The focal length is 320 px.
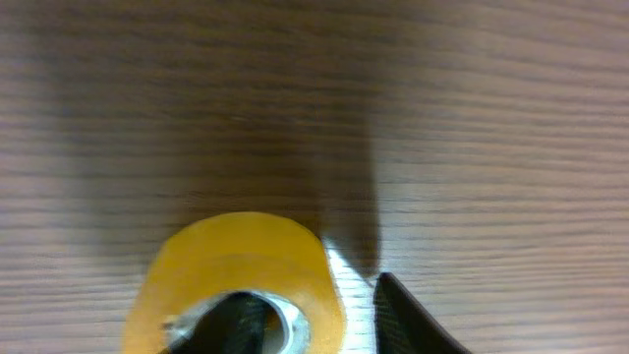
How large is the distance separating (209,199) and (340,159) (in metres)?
0.035

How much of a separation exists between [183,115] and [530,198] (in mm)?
104

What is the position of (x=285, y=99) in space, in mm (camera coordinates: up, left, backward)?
(18, 7, -75)

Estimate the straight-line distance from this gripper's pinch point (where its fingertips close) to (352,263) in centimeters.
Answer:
1.4

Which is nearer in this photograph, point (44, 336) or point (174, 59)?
point (174, 59)

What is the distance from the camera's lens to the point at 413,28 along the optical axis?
73mm

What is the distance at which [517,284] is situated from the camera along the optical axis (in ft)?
0.378

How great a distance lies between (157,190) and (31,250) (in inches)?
1.41

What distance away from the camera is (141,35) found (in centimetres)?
6.5

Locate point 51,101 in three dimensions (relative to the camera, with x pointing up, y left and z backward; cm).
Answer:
(1.6, 5.7, -6.7)

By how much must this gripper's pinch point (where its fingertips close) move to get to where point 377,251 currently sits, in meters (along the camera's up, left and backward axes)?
(0.011, -0.020, -0.003)

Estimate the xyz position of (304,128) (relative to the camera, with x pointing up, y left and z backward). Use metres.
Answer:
(0.012, 0.003, -0.079)

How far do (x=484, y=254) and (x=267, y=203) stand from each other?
7.5 centimetres

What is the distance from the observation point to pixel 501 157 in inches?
3.62

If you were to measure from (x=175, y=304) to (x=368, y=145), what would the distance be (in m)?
0.059

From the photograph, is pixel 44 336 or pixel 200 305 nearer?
pixel 200 305

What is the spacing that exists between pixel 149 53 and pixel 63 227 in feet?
0.162

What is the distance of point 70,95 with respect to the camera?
67mm

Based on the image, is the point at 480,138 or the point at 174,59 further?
the point at 480,138

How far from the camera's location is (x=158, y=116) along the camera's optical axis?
0.237ft

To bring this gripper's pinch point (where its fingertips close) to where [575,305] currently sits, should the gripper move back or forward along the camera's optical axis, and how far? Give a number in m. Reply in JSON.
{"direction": "forward", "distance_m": 0.031}

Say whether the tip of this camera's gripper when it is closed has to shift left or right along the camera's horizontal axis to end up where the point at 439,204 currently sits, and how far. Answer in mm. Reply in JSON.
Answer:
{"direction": "right", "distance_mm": 38}

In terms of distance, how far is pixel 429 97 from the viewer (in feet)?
0.265

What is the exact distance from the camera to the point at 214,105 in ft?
0.240

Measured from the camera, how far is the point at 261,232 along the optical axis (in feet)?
0.255
